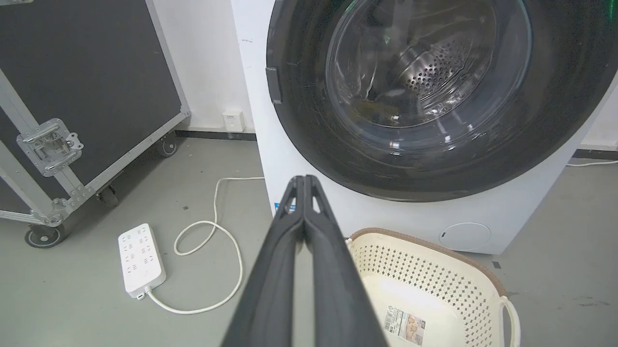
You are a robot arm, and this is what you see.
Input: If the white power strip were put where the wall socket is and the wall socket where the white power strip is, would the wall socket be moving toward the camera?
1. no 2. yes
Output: 2
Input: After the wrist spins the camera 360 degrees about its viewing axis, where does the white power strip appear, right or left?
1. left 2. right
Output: 1
